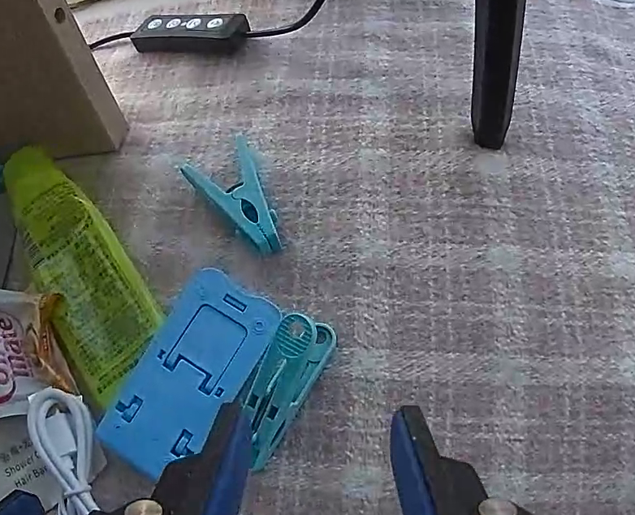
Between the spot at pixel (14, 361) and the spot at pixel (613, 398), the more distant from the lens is the spot at pixel (14, 361).
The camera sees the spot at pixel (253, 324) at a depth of 6.8 inches.
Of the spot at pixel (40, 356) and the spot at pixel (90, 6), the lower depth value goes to the spot at pixel (40, 356).
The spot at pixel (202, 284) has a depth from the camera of 7.0 inches.
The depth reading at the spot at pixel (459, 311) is 6.6 inches.
